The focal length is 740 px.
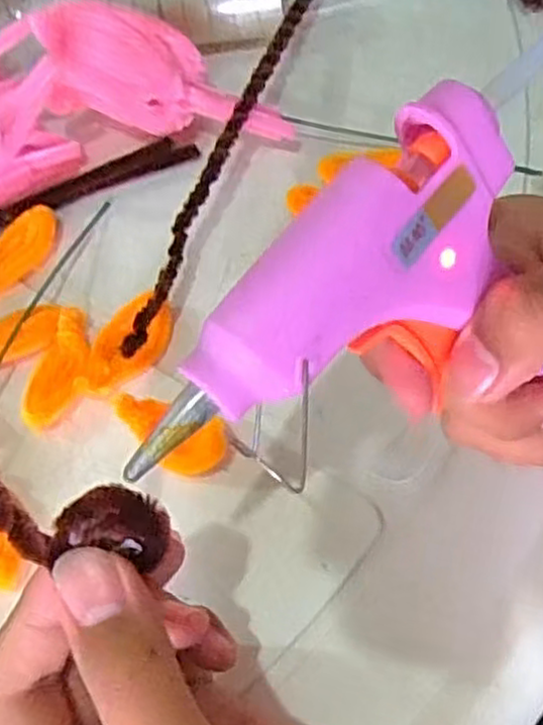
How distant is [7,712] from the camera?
0.601 ft

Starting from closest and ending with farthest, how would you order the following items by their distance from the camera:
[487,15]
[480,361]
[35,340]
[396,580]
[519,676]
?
[480,361] < [519,676] < [396,580] < [35,340] < [487,15]

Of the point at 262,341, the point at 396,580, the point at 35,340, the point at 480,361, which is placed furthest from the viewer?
the point at 35,340

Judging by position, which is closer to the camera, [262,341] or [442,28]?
[262,341]

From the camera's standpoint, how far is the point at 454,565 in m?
0.254

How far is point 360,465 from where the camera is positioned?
0.276 m

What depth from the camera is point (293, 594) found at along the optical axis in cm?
26.0

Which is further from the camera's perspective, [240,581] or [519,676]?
[240,581]

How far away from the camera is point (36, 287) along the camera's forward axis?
353mm

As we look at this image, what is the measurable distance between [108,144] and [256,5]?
99 millimetres

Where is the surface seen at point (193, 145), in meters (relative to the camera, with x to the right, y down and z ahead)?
(-0.037, -0.102, 0.361)

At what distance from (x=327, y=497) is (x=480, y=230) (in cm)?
12.5

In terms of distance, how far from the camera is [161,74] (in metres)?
0.341

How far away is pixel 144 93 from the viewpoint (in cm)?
34.5

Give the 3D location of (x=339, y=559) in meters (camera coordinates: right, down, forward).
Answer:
(0.025, 0.071, 0.263)

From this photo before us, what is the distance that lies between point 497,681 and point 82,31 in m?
0.315

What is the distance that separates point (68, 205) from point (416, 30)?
0.189 m

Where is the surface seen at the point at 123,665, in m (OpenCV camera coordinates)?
(-0.033, 0.069, 0.167)

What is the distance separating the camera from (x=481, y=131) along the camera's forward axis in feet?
0.609

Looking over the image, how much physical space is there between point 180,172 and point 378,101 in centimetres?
10.0

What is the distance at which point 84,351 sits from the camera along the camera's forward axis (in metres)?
0.314

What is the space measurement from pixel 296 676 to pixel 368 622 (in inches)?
1.20
